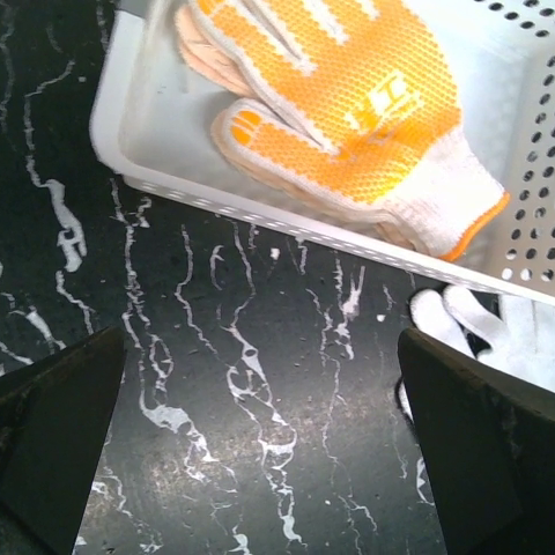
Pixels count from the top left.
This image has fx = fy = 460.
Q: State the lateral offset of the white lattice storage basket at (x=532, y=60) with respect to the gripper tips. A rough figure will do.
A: right by 20 centimetres
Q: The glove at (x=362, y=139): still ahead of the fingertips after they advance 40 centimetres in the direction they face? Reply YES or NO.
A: NO
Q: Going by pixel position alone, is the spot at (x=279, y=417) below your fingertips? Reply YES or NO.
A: YES
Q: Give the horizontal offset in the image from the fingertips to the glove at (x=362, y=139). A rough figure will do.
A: right by 6 centimetres
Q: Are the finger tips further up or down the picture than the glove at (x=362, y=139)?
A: down
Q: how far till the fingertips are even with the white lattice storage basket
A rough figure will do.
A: 27 centimetres
